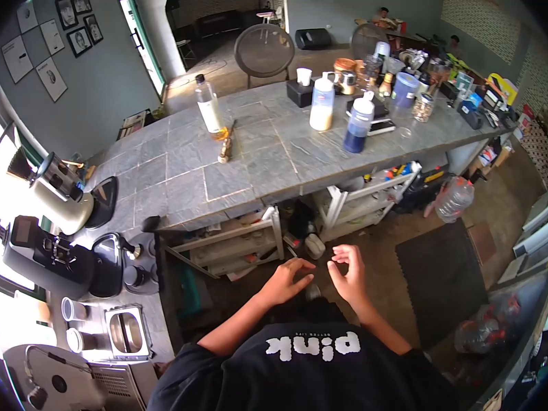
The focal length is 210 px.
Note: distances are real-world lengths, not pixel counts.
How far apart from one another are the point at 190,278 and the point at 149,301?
0.579 meters

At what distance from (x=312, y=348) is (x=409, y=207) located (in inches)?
53.37

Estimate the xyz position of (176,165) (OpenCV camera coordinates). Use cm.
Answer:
(-37.1, -15.1, 72.7)

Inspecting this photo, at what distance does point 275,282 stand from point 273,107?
0.722 metres

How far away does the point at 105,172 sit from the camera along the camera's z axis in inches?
30.22

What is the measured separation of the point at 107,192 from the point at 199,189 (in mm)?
752

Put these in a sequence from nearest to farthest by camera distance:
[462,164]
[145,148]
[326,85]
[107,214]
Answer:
[326,85], [107,214], [145,148], [462,164]

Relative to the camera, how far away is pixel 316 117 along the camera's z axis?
0.720m

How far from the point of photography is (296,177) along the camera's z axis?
25.64 inches

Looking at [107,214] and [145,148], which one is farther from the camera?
[145,148]

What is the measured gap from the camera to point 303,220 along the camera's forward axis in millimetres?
1366

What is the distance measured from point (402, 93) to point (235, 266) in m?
1.421

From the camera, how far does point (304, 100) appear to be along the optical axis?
824 millimetres

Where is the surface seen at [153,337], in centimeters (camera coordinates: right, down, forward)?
(-34.5, 38.0, 44.2)

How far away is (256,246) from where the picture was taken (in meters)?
1.157

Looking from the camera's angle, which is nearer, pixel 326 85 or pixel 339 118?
pixel 326 85

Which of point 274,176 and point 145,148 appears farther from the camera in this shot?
point 145,148

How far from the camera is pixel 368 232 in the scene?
1.498 meters

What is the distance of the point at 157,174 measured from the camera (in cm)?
71.2

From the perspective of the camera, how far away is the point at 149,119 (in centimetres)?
139.7

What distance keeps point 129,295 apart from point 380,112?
111.4 centimetres

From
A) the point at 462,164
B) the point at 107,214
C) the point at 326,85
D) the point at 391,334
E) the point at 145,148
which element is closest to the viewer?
the point at 391,334

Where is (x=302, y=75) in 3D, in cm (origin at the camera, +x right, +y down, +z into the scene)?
(12.2, -56.0, 77.5)
